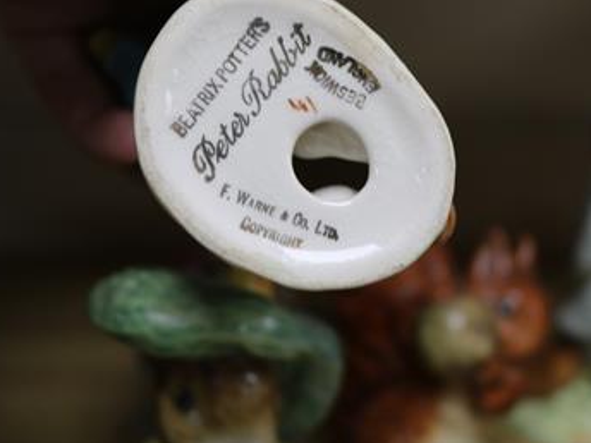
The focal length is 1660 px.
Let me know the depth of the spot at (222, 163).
30.9 cm
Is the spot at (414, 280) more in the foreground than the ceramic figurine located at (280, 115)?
no
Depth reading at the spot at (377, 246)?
30.8 cm
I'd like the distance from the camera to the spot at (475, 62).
58.6 cm
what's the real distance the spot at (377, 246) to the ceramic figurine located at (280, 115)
3.0 cm
